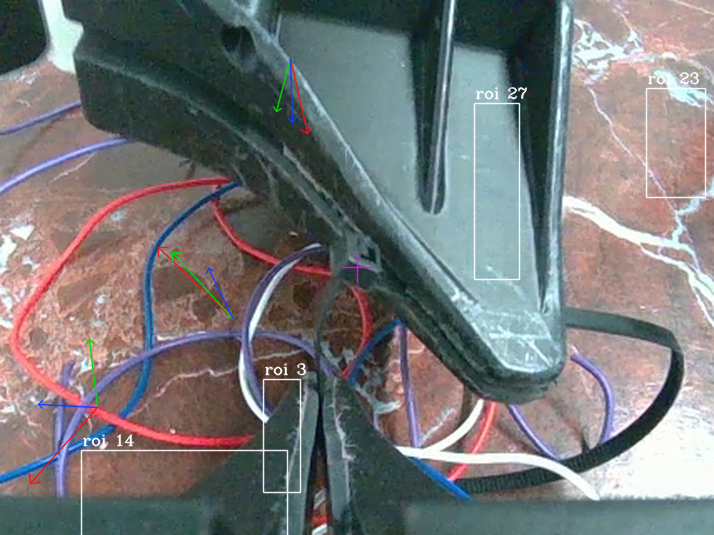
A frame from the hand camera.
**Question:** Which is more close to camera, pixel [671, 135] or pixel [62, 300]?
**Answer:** Pixel [62, 300]

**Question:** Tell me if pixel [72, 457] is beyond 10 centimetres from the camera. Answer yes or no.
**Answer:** Yes

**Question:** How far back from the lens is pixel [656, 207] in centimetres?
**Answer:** Roughly 21.3 centimetres

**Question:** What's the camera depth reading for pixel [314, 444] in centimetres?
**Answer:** Roughly 10.5 centimetres

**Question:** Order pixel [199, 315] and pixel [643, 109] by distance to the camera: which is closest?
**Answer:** Pixel [199, 315]

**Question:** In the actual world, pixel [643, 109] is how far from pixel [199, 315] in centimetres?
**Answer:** Roughly 17.2 centimetres

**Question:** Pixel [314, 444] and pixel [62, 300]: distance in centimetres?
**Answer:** Roughly 11.5 centimetres

